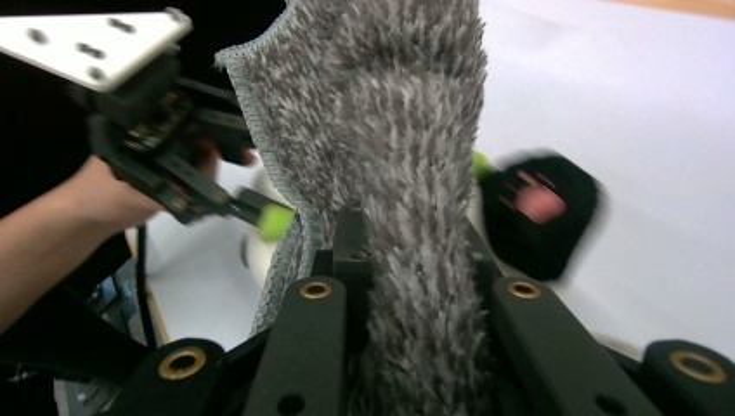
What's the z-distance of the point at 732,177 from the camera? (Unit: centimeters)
22.6 centimeters
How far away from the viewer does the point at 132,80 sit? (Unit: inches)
7.5 inches
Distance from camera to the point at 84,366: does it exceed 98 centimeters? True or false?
false
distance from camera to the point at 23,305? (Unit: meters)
0.325 meters
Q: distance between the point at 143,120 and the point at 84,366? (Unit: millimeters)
402 millimeters
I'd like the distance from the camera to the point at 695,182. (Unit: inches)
9.2 inches
